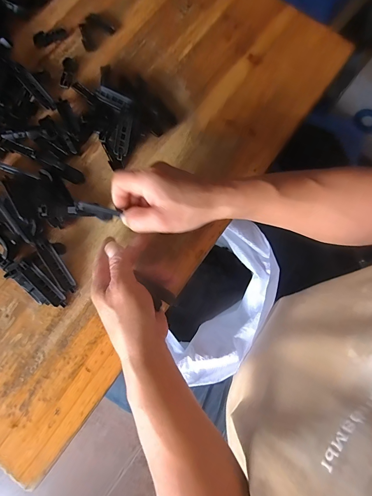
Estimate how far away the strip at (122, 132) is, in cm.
40.8
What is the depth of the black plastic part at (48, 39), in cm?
46.0
